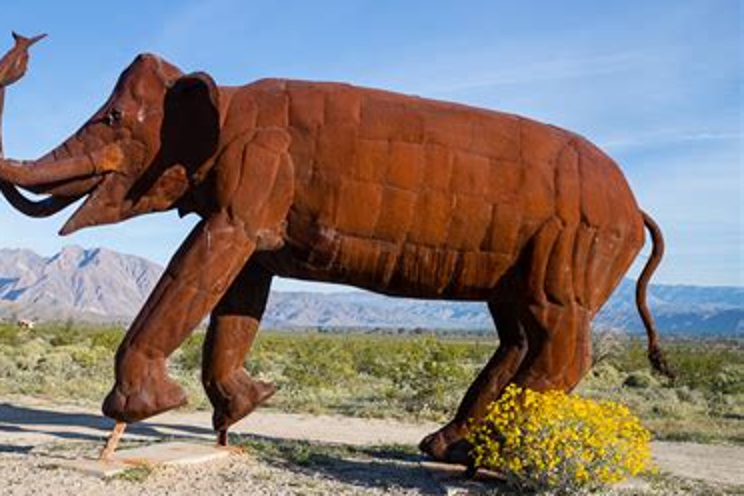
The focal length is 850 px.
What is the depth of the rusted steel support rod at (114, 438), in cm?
807.0
